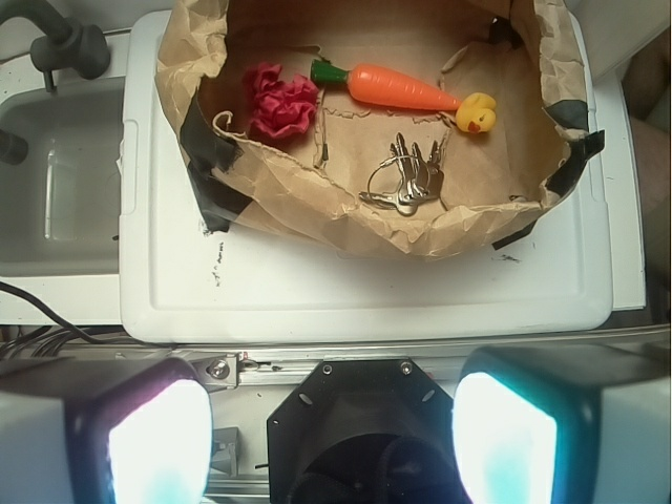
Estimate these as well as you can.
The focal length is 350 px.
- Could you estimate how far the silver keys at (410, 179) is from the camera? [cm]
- Somewhere near 28.2 cm.
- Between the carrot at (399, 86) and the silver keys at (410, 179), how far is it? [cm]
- They're about 7.2 cm apart.
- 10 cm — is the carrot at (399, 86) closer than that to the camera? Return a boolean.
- False
